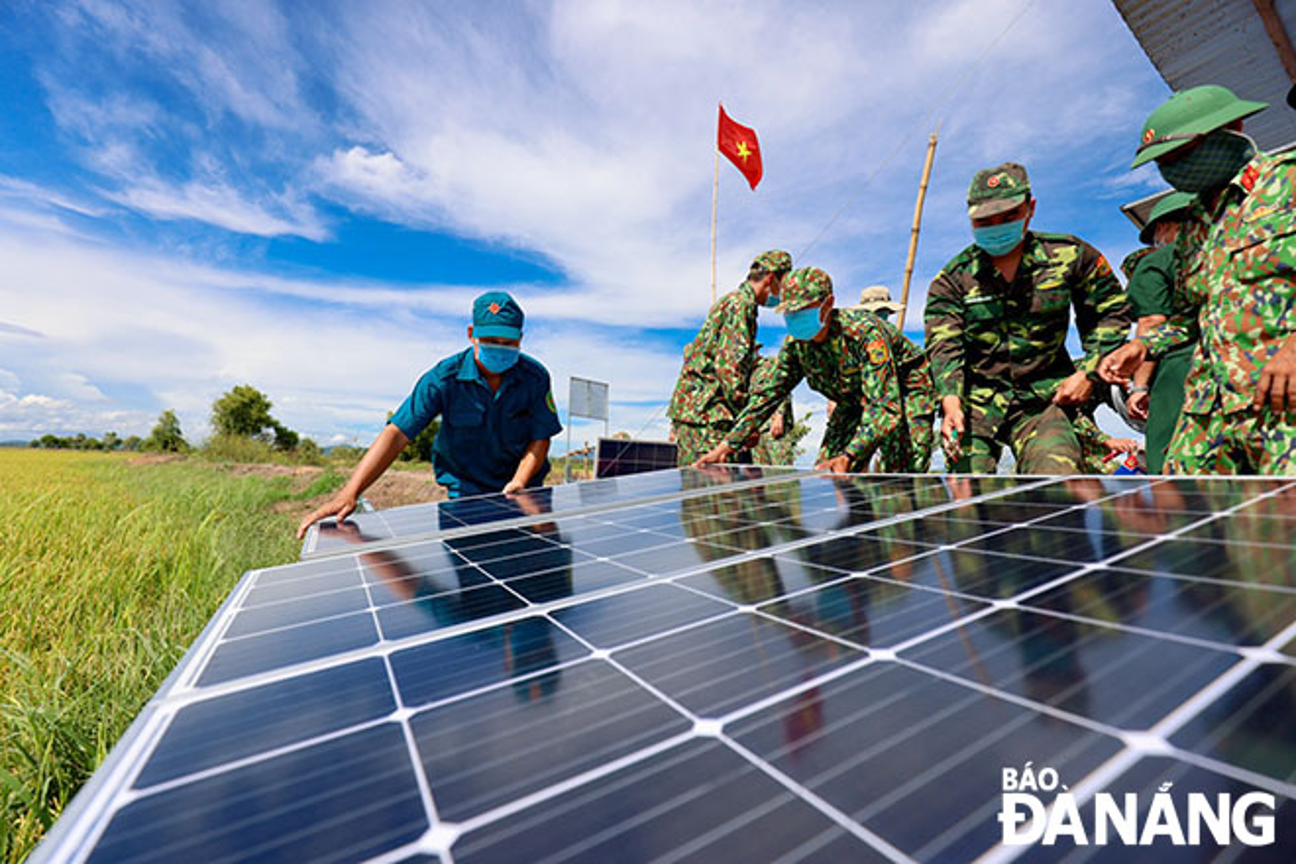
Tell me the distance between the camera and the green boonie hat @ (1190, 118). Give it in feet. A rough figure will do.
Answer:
Approximately 4 feet.
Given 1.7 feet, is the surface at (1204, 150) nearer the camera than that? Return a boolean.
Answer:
False
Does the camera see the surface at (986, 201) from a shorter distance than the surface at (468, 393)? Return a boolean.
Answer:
True
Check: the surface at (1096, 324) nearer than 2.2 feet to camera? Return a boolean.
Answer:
False
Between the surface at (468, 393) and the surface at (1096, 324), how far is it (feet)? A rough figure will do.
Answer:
Approximately 5 feet.
